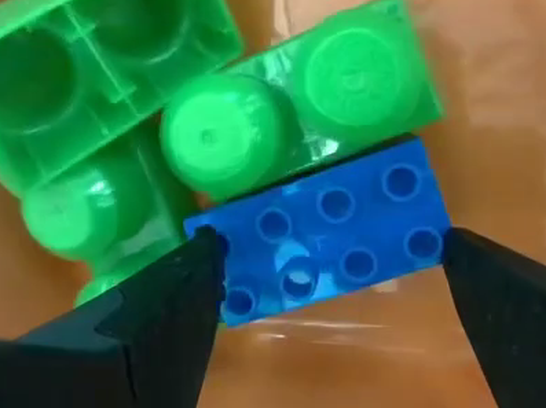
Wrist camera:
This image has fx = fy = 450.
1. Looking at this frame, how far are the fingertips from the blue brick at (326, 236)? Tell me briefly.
The distance from the fingertips to the blue brick at (326, 236) is 1.2 centimeters.
